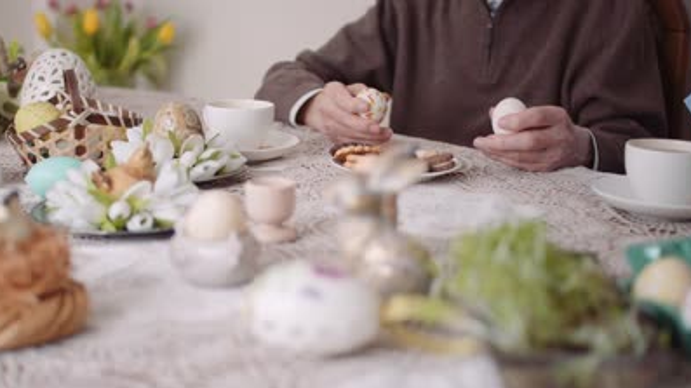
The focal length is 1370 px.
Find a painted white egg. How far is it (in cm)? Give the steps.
Location: (314, 310)
Endpoints: (249, 300), (378, 319)
Apparent span = √((378 - 249)² + (319 - 300)²) = 130 px
True span ≈ 10.2 cm
Depth = focal length · true span / apparent span = 1370 · 10.2 / 130 = 107.5 cm
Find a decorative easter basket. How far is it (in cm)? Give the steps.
Location: (75, 127)
Endpoints: (13, 145), (140, 115)
Apparent span = √((140 - 13)² + (145 - 115)²) = 130 px
True span ≈ 14.5 cm
Depth = focal length · true span / apparent span = 1370 · 14.5 / 130 = 152.8 cm
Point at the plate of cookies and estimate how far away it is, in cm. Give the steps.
Location: (373, 152)
Endpoints: (331, 155), (462, 164)
Apparent span = √((462 - 331)² + (164 - 155)²) = 131 px
True span ≈ 15.0 cm
Depth = focal length · true span / apparent span = 1370 · 15.0 / 131 = 156.9 cm
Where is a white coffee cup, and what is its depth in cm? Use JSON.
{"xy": [667, 169], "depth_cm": 140.8}
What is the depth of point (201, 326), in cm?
114.5
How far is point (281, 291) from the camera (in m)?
1.080
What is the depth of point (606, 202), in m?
1.462
